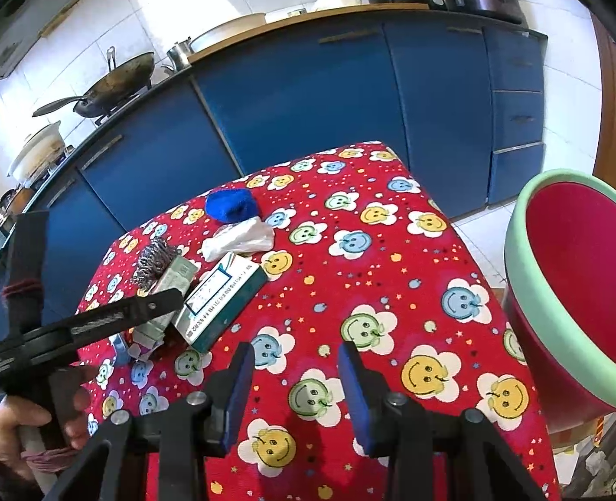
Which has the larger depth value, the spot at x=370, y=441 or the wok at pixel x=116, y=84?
The wok at pixel x=116, y=84, I'd say.
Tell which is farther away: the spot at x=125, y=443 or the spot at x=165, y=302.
That's the spot at x=165, y=302.
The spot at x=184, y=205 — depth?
It's about 0.430 m away.
